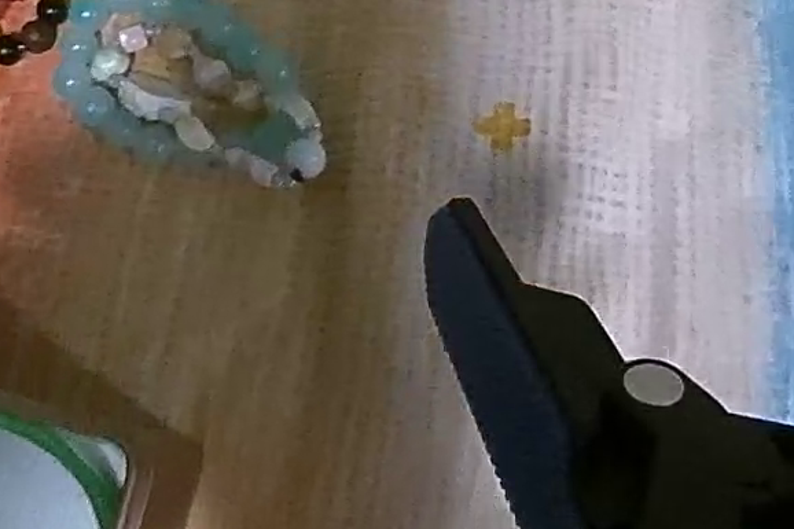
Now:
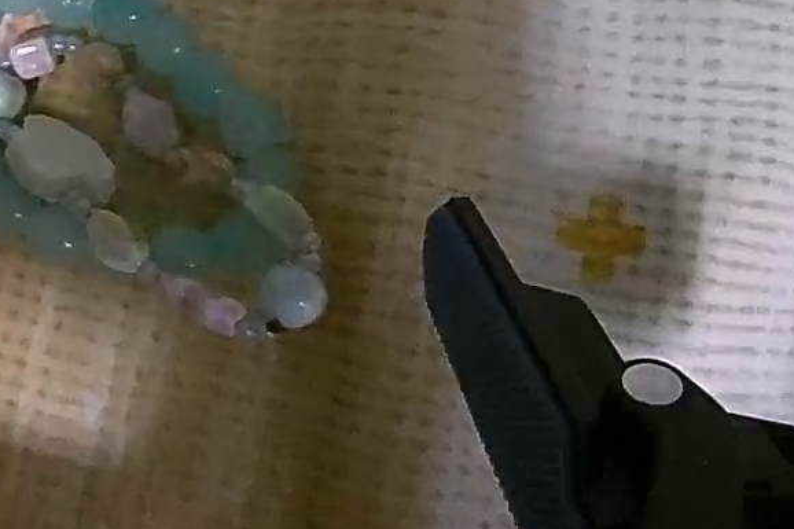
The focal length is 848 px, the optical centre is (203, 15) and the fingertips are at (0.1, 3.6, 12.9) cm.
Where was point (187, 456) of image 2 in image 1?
[244, 271]
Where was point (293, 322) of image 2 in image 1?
[308, 172]
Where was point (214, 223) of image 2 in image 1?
[254, 127]
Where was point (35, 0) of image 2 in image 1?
[132, 4]
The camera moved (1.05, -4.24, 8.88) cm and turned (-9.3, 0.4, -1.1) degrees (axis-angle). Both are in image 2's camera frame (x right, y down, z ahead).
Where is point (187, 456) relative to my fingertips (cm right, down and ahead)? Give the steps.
Same point in image 1: (244, 271)
Lens distortion: too large to triangulate
Depth by eye ≈ 13.0 cm
Right of the camera ≈ -0.3 cm
Down from the camera ≈ 7.5 cm
Offset = (right, down, depth) − fingertips = (-0.3, 7.5, 13.0) − (0.1, 3.6, 12.9) = (-0.4, 3.9, 0.1) cm
Between the fingers? no
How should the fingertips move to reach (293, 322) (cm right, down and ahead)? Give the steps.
Same point in image 1: (308, 172)
Lens distortion: large, but it has little effect on this depth
Corrected for the turn = (308, 172) rotated by (9.3, -0.4, 1.1) degrees = (299, 34)
Disparity in y = 34 − 322 = -288 px
Pixels from centre = 34 − 15 = 19 px
Depth = (focal length × move down − pixels from centre × move ahead) ÷ disparity = (848 × (-4.24) − 19 × 8.88) ÷ (-288) = (-3595.52 − 168.72) ÷ (-288) = -3764.24 ÷ (-288) = 13.1 cm
Right of the camera ≈ 1.5 cm
Down from the camera ≈ 5.0 cm
Offset = (right, down, depth) − fingertips = (1.5, 5.0, 13.1) − (0.1, 3.6, 12.9) = (1.4, 1.4, 0.2) cm
Between the fingers? maybe
